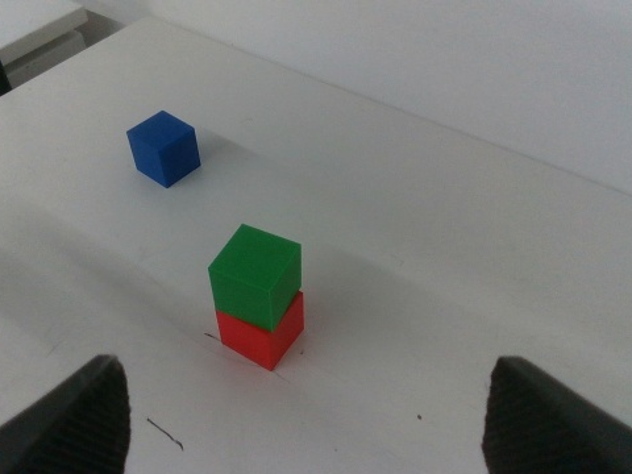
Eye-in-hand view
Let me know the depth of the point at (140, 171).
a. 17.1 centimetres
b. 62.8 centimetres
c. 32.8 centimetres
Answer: b.
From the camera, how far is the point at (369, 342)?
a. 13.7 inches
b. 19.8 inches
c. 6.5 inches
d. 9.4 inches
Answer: b.
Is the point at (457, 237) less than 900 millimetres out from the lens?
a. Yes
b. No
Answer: a.
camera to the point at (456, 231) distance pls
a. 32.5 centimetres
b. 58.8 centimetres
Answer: b.
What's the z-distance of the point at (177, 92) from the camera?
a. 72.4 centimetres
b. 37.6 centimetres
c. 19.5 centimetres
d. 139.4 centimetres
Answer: a.
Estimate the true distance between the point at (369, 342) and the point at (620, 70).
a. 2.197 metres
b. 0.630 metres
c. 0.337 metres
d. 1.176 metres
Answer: c.
